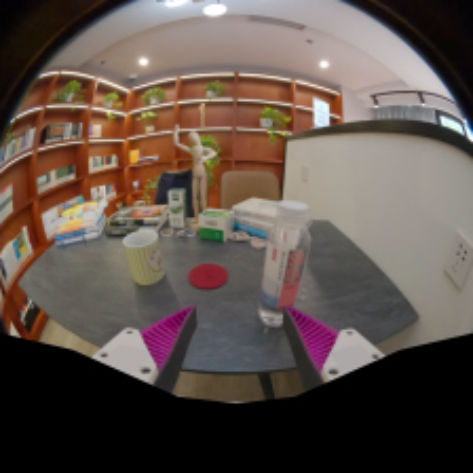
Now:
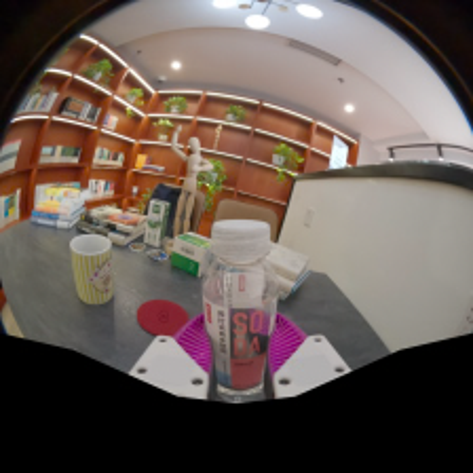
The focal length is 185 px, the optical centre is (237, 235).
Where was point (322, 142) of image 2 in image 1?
[304, 98]
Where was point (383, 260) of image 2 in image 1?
[371, 203]
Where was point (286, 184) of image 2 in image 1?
[278, 144]
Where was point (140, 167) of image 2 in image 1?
[135, 162]
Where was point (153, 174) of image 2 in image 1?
[149, 164]
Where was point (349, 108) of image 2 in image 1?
[324, 64]
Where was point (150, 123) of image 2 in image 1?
[134, 119]
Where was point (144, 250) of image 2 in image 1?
[173, 232]
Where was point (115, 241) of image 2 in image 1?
hidden
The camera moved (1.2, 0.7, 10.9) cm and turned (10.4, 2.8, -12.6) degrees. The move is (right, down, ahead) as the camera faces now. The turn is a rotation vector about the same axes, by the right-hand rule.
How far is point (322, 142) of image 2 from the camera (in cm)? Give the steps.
Match in image 1: (304, 98)
Lens distortion: too large to triangulate
Depth ≈ 223.2 cm
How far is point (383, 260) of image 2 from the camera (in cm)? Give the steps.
Match in image 1: (371, 203)
Lens distortion: too large to triangulate
Depth ≈ 36.6 cm
